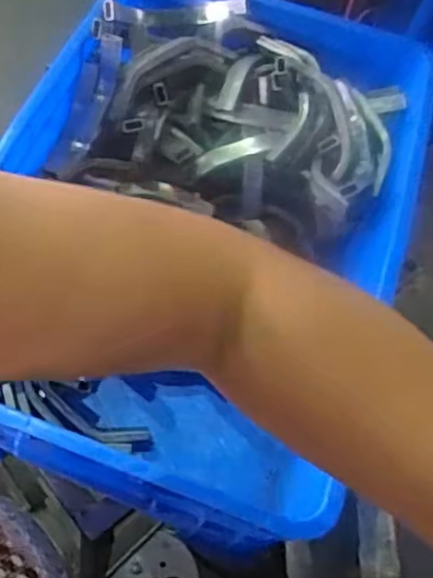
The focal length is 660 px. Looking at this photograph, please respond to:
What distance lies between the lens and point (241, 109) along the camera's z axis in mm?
683

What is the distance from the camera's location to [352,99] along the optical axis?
680mm

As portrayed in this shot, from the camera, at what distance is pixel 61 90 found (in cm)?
62.7

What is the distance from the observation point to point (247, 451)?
2.230ft

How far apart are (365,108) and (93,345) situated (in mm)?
525

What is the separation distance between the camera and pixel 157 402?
69.2cm

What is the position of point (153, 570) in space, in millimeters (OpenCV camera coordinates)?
(-116, 478, 1169)

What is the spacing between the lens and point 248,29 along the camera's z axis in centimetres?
69.8

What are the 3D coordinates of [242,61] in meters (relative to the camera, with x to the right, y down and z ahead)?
(0.026, -0.242, 0.686)

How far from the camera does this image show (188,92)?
690 mm

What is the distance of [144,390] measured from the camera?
69.6cm

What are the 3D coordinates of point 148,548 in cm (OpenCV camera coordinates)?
(-12.5, 44.5, 117.4)

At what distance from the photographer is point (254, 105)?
0.680m
